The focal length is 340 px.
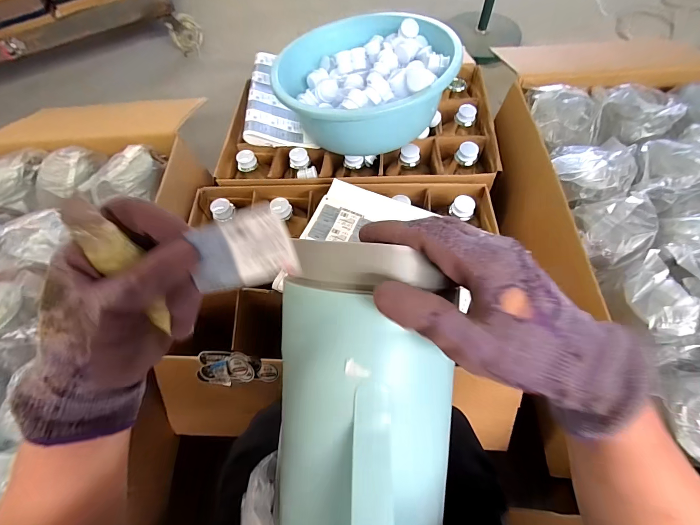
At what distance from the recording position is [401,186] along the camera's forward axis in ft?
2.22

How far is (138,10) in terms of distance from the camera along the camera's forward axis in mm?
1355

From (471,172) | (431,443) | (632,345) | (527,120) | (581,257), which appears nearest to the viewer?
(632,345)

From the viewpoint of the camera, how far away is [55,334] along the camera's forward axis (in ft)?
0.58

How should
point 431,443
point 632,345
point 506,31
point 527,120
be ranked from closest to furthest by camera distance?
1. point 632,345
2. point 431,443
3. point 527,120
4. point 506,31

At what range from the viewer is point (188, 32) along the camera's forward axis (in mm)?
1457

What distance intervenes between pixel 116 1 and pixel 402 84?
146.2cm

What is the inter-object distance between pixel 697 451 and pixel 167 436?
0.75 m

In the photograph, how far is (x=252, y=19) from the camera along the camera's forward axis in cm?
161.1

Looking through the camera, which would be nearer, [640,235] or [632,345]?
[632,345]

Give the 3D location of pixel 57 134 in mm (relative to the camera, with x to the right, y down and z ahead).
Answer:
(-718, -315, 813)

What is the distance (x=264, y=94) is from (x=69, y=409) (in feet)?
2.45

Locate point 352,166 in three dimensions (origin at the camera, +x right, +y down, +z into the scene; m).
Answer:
(0.005, -0.206, 0.714)

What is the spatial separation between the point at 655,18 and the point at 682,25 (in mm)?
97

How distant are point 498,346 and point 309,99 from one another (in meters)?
0.62

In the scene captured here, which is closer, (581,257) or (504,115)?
(581,257)

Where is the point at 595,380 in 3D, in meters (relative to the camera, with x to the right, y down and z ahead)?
(0.124, 0.059, 0.172)

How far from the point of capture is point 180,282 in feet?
0.63

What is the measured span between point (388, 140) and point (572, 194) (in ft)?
1.15

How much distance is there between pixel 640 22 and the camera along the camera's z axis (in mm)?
1293

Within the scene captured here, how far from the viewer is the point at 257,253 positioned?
18.2 centimetres

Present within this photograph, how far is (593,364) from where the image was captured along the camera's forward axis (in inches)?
6.80

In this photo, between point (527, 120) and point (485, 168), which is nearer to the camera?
point (527, 120)
